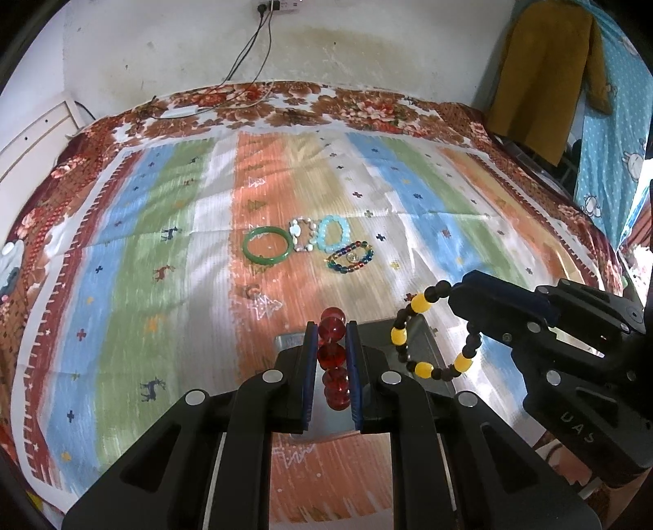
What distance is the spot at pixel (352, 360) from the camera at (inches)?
approximately 3 in
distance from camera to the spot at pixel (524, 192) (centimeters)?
approximately 69 cm
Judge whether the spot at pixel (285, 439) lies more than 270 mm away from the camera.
no
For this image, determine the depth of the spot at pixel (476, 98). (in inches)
approximately 39 in
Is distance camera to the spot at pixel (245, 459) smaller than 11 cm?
yes
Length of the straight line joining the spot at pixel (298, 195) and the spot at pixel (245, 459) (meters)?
approximately 0.43 m
